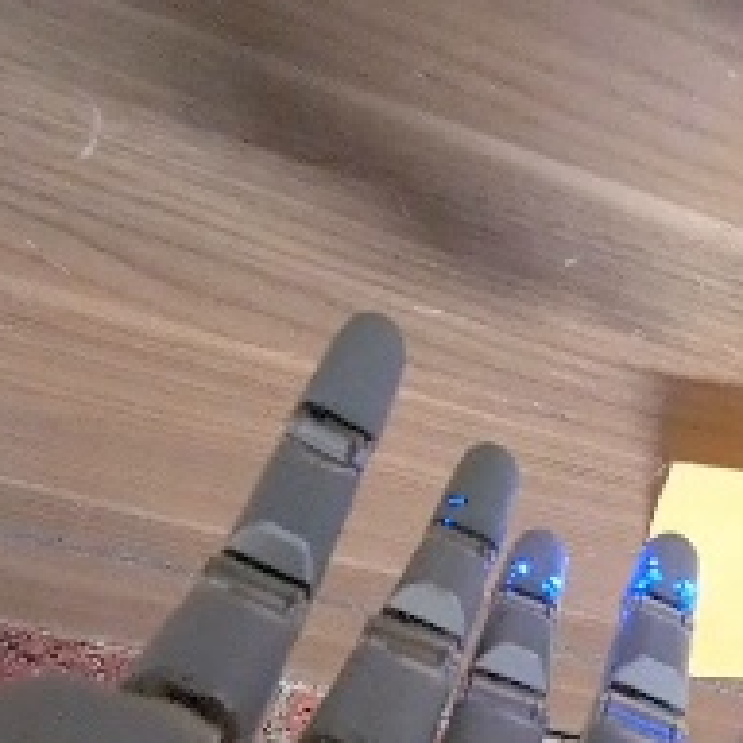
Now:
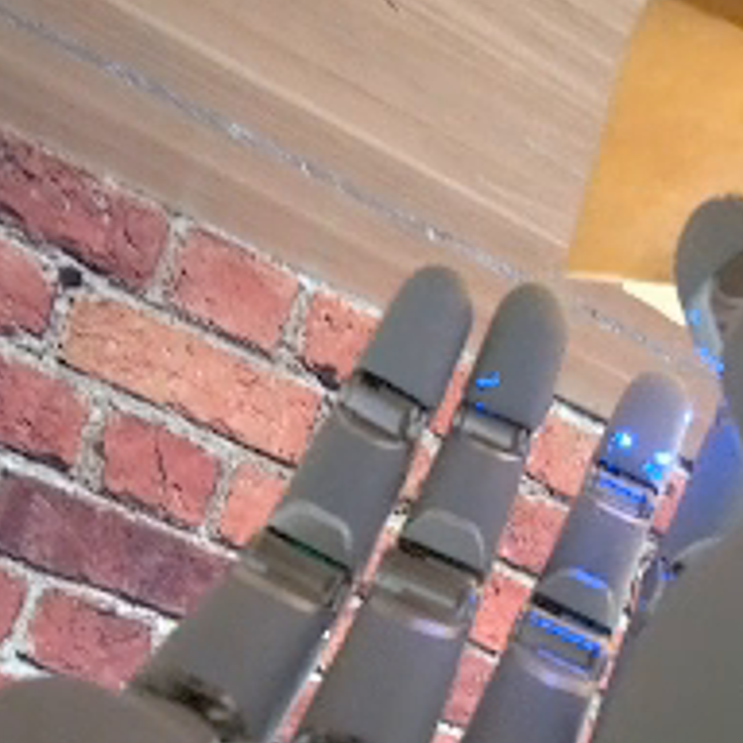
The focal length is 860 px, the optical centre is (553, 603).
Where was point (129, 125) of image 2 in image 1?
[127, 593]
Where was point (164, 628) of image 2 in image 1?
out of view
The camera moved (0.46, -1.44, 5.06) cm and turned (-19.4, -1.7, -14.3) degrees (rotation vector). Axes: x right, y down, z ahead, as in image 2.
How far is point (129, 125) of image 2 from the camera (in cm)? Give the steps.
Match in image 1: (127, 593)
Lens distortion: small, but non-square pixels can throw off triangulation
Depth by eye ≈ 47.8 cm
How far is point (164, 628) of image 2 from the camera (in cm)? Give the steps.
Match in image 1: out of view, so can't triangulate
Depth by eye ≈ 69.0 cm
